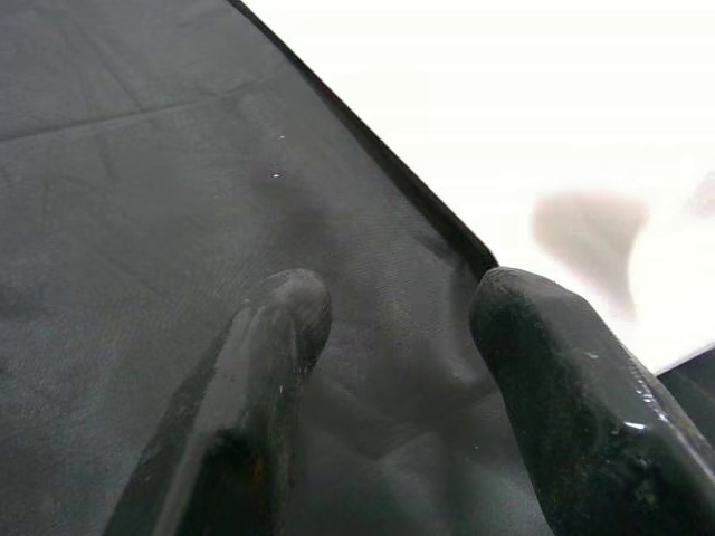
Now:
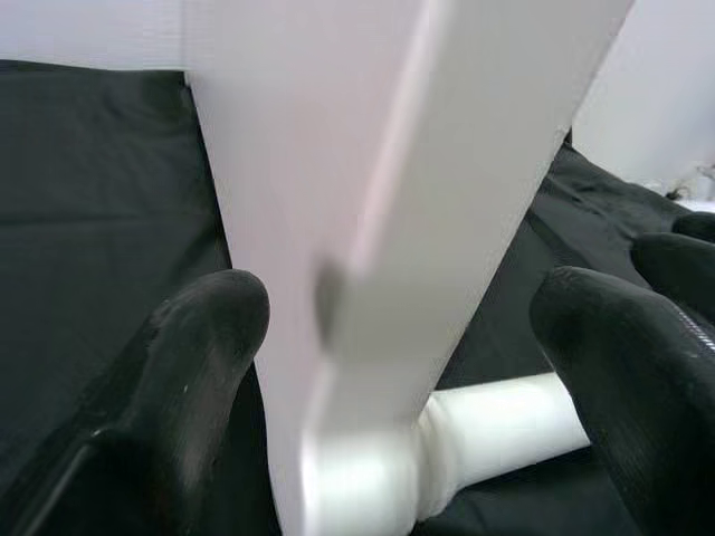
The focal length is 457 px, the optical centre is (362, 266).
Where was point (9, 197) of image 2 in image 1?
out of view
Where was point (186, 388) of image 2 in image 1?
on the gripper
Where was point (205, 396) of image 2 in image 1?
on the gripper
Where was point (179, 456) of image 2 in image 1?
on the gripper
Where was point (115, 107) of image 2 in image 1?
out of view
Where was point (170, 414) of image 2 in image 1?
on the gripper
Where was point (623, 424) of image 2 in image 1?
on the gripper
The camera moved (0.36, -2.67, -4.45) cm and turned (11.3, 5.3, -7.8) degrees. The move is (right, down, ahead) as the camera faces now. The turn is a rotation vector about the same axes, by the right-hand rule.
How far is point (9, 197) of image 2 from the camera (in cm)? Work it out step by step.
Same point in image 1: out of view, so can't triangulate
Estimated depth: about 25.8 cm
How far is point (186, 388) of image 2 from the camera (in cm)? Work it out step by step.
Same point in image 1: it moves with the camera, so can't triangulate
Estimated depth: about 6.3 cm
